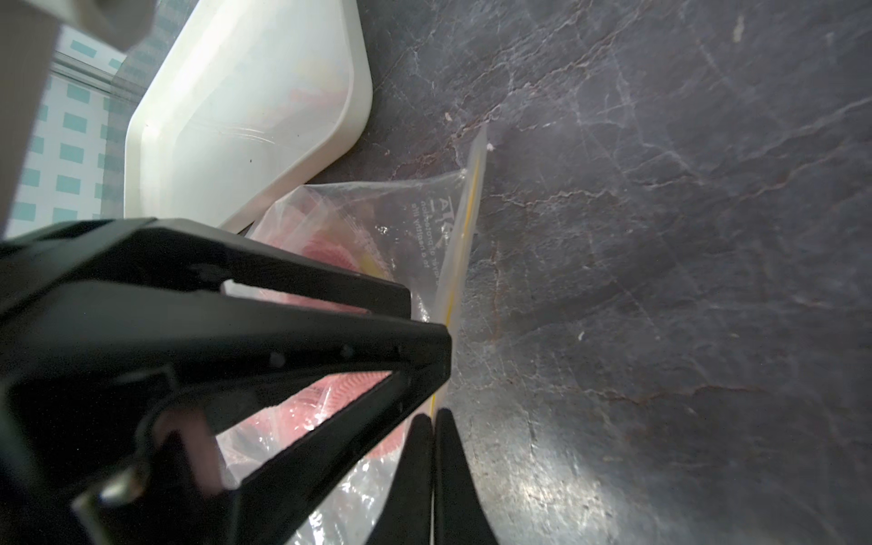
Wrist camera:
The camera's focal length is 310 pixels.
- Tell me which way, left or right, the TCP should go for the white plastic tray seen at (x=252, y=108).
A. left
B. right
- A.
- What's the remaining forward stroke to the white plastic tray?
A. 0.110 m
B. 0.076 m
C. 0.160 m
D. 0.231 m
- D.
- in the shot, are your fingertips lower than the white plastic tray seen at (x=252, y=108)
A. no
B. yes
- B.
